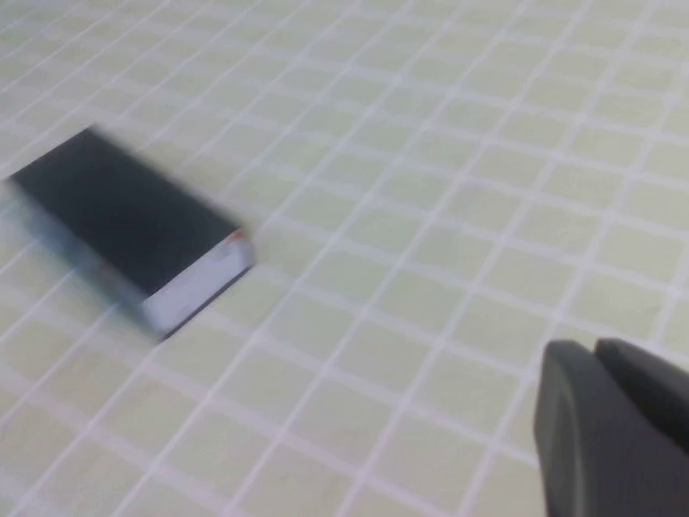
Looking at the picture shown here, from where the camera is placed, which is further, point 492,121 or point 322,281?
point 492,121

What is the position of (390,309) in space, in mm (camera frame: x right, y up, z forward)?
(27, -21, 360)

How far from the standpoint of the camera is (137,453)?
12.73 inches

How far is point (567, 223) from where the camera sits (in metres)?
0.380

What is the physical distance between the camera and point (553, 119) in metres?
0.443

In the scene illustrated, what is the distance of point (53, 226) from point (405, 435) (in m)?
0.242

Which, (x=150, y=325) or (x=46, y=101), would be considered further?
(x=46, y=101)

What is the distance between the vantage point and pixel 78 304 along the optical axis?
1.291 feet

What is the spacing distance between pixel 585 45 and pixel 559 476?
45.9 cm

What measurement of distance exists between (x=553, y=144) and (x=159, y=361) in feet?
0.917

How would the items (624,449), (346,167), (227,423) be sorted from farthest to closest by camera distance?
(346,167)
(227,423)
(624,449)

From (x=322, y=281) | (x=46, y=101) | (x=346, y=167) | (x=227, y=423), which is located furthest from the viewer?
(x=46, y=101)

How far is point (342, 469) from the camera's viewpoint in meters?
0.305

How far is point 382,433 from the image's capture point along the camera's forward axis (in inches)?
12.41

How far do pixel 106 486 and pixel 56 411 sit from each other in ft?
0.185

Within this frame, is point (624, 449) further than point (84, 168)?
No

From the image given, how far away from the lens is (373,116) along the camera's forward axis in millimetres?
474

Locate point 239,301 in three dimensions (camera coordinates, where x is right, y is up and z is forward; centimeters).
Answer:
(-6.0, -1.7, 37.8)

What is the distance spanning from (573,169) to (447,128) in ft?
0.297

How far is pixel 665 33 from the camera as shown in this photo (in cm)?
48.9

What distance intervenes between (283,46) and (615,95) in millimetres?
263

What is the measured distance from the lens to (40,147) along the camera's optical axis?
0.500m

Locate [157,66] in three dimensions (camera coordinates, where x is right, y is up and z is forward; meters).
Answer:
(-0.155, 0.173, 0.552)
